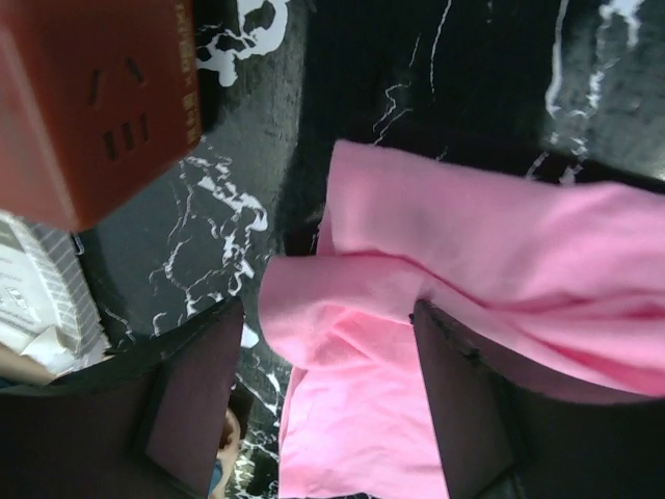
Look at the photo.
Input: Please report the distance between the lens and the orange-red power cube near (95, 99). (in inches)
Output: 3.5in
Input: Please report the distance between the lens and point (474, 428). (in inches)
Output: 3.5in
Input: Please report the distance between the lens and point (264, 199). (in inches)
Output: 6.1in
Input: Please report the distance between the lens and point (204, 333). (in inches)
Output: 4.1in
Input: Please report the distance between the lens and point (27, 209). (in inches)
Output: 3.9in
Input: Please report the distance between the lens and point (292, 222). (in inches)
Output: 6.2in
